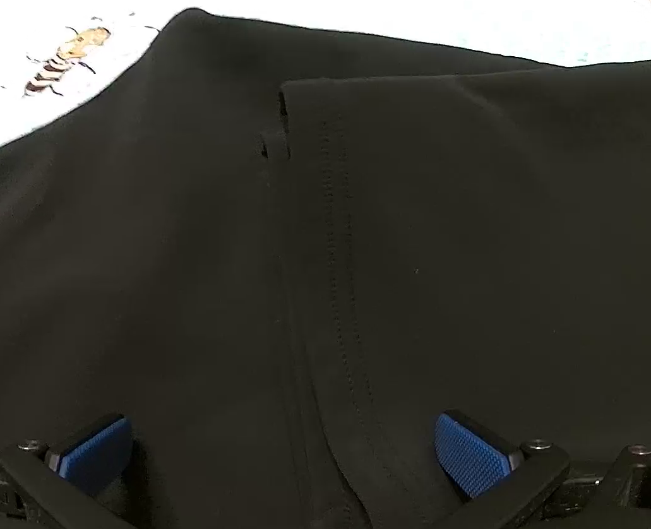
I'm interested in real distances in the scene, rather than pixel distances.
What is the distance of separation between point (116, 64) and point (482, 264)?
27.0 centimetres

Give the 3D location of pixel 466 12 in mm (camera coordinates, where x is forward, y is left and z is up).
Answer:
(301, -106, 186)

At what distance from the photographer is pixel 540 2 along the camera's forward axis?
0.319 meters

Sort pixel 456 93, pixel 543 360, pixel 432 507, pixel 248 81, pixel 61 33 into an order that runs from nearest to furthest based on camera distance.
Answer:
pixel 432 507 → pixel 543 360 → pixel 456 93 → pixel 248 81 → pixel 61 33

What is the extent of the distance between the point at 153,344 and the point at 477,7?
32.2cm

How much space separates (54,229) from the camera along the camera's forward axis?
0.180 metres

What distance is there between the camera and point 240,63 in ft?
0.703

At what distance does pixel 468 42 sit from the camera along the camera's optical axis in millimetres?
278

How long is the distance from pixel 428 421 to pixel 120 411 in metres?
0.102

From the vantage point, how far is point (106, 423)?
4.45 inches

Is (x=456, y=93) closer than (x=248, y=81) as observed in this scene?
Yes

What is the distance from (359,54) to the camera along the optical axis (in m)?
0.215

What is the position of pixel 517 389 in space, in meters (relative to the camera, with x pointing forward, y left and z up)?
(0.145, -0.065, -0.040)

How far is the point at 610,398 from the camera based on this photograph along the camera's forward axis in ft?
0.459

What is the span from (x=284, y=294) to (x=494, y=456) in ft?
0.300

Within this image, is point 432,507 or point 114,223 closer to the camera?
point 432,507

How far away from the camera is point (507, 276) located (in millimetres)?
162

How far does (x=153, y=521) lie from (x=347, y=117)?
0.515 ft

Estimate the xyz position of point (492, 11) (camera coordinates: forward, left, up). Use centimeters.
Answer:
(30.4, -12.8, 19.2)

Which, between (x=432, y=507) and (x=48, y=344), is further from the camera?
(x=48, y=344)

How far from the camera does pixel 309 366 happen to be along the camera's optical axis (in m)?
0.151

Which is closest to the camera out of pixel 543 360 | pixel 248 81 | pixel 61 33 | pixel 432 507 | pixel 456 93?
pixel 432 507
